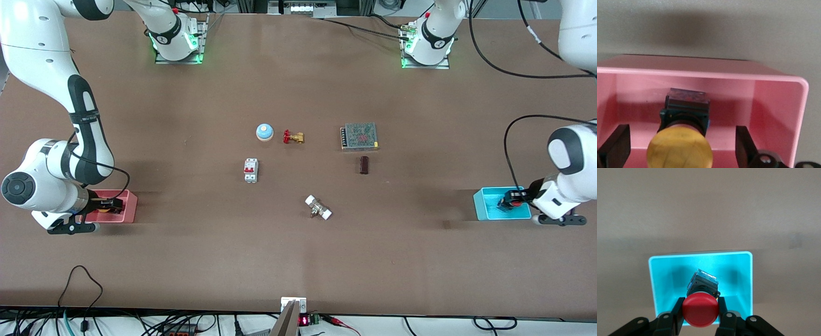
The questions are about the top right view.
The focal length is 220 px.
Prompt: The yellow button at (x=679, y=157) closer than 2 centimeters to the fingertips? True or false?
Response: false

